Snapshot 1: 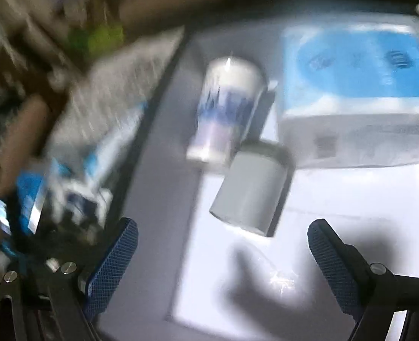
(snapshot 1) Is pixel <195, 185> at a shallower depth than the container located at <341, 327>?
No

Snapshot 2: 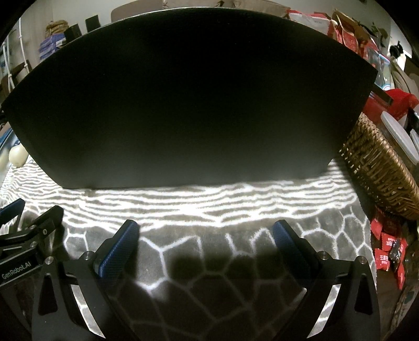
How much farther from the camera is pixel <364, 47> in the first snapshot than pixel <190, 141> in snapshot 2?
2.9 inches

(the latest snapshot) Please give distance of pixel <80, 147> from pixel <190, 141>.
3.1 inches

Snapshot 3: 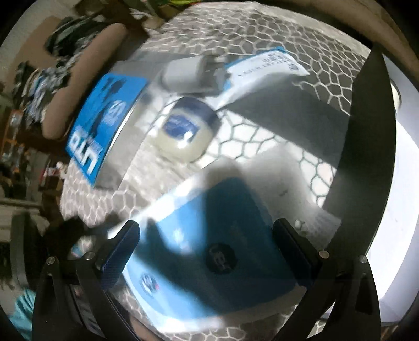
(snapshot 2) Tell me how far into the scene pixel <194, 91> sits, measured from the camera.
2.7 inches

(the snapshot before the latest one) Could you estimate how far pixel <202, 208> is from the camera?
5.0 inches

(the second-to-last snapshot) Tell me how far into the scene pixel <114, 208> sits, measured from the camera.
4.9 inches

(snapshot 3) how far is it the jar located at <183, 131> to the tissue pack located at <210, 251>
5.5 inches

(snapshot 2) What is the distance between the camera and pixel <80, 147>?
3.4 inches

